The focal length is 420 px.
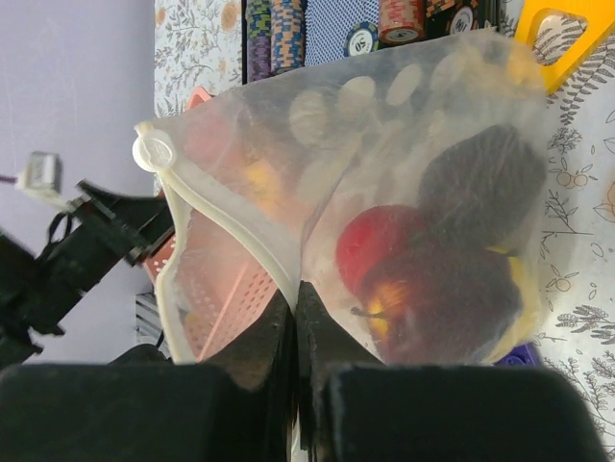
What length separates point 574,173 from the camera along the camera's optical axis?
0.297m

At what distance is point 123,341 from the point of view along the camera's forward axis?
0.879m

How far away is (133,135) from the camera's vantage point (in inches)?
32.74

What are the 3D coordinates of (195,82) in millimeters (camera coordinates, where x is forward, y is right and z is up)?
(658, -178, 236)

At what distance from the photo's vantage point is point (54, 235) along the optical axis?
1.444 ft

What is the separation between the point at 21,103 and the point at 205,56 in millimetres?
340

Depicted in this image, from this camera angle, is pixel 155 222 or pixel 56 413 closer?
pixel 56 413

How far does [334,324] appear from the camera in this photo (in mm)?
102

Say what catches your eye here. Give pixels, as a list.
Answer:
- dark fruit (483, 182)
- zip-top bag (427, 192)
- dark red apple (441, 298)
- zipper (220, 221)

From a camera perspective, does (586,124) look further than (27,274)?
No

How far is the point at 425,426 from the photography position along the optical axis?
0.031 m

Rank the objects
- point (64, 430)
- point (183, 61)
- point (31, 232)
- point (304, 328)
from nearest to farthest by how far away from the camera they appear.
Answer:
point (64, 430)
point (304, 328)
point (183, 61)
point (31, 232)

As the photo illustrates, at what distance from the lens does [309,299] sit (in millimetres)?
122

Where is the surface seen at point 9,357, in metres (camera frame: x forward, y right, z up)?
(0.390, -0.289, -0.122)

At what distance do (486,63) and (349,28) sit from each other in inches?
6.90

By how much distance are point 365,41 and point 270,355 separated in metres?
0.366

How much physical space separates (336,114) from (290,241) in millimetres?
83

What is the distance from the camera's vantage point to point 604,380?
28.9 centimetres
